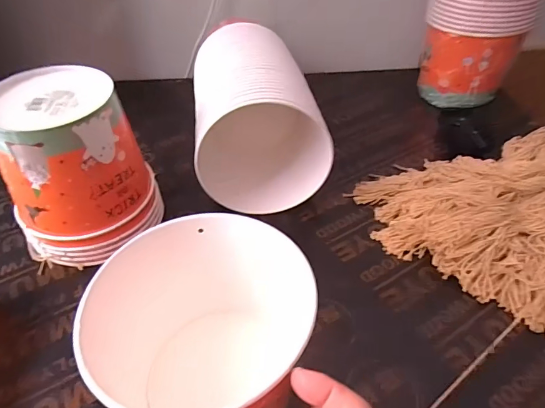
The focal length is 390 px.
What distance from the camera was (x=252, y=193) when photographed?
0.494 m

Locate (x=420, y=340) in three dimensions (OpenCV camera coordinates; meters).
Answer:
(0.144, 0.133, 0.384)

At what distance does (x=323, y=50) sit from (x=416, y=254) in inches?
21.47

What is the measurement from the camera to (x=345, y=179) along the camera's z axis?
0.576 meters

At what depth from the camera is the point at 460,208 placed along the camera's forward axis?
0.459 meters

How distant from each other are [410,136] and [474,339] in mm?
370

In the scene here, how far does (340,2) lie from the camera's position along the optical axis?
803 mm

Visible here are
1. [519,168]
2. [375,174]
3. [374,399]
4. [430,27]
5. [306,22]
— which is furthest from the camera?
[306,22]

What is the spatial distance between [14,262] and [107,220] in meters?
0.145

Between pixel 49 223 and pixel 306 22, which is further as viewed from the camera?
pixel 306 22

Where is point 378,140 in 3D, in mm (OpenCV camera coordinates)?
(176, -106, 656)

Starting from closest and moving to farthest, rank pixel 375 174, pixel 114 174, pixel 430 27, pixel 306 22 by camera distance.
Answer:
pixel 114 174, pixel 375 174, pixel 430 27, pixel 306 22

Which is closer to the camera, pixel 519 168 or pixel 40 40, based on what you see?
pixel 519 168

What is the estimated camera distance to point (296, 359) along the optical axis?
0.240 meters

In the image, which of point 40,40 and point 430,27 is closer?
point 430,27

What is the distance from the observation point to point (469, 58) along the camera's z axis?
0.657 m

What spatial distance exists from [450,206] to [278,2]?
1.860ft

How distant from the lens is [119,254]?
0.992ft

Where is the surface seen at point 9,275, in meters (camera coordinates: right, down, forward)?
(-0.314, 0.085, 0.460)

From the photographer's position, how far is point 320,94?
2.515ft

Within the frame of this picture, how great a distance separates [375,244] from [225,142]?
8.68 inches

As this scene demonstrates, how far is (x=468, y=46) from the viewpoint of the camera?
2.122 feet

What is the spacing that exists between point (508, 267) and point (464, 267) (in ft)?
0.144
